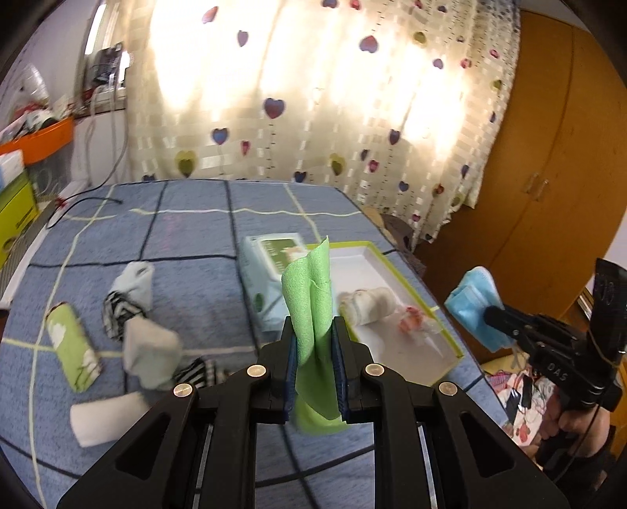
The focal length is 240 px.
Quick one: depth of the spot at pixel x=353, y=264, in inches? Roughly is fine.
Maybe 18 inches.
Quick one: depth of the spot at pixel x=376, y=414, in inches? Roughly is fine.
Maybe 3 inches.
Quick one: depth of the spot at pixel x=423, y=129, in inches? Roughly is fine.
Maybe 30 inches.
Quick one: depth of the spot at pixel x=343, y=225, in inches? Roughly is fine.
Maybe 21 inches.
